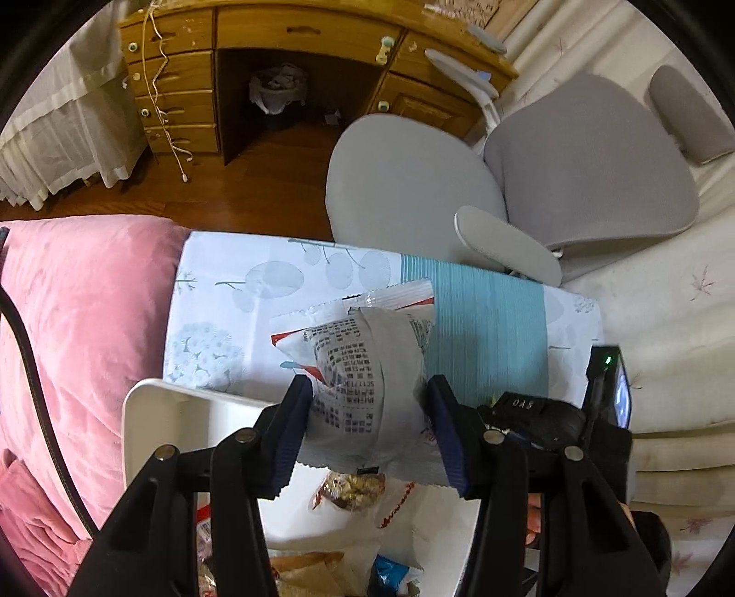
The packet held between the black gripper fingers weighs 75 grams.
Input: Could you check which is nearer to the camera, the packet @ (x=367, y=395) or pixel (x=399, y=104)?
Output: The packet @ (x=367, y=395) is nearer the lens.
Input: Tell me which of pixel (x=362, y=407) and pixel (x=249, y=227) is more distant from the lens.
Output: Pixel (x=249, y=227), I'd say.
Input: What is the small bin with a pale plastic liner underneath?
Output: The wooden desk
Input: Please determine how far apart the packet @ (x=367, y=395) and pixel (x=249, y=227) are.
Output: Around 1002 mm, point to point.
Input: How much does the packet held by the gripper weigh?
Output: The packet held by the gripper weighs 75 grams.
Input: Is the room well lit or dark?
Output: The room is well lit.
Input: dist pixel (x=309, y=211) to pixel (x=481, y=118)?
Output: Estimated: 707 mm.
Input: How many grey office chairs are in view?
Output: There is one grey office chair.
